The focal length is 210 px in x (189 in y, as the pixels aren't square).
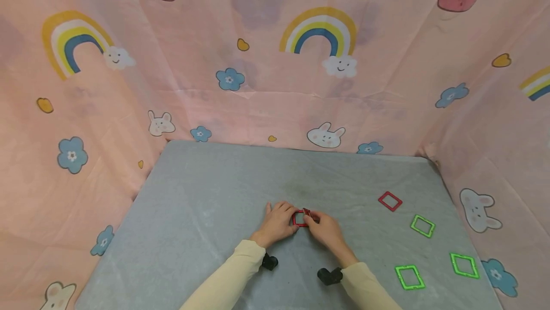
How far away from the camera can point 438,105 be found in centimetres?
58.2

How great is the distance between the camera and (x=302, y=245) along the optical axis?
579mm

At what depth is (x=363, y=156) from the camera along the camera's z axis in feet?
2.52

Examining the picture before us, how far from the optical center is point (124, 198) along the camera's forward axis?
623mm

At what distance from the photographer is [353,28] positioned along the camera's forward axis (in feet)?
1.55

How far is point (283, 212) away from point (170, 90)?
55.9cm

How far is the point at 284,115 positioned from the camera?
69.6cm

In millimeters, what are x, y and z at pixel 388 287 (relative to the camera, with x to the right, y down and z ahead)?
(301, 363, 515)

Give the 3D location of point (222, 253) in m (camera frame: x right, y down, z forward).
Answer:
(-0.124, 0.299, 0.568)

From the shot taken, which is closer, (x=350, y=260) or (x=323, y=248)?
(x=350, y=260)

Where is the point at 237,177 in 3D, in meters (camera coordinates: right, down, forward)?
(-0.102, 0.085, 0.714)

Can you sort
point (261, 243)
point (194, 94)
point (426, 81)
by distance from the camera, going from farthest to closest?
point (194, 94), point (426, 81), point (261, 243)

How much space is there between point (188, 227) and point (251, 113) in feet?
1.45

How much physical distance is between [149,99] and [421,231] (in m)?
0.96

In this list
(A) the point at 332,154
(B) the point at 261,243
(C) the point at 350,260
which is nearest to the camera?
(C) the point at 350,260

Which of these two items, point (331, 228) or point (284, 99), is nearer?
point (331, 228)

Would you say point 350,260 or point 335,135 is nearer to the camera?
point 350,260

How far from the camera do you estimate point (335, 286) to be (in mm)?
511

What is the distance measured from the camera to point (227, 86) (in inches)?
25.19

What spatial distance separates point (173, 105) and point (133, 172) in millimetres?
277

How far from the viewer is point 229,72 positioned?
60.8 centimetres

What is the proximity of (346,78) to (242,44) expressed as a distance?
0.29 m

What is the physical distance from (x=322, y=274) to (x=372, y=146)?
0.50 m
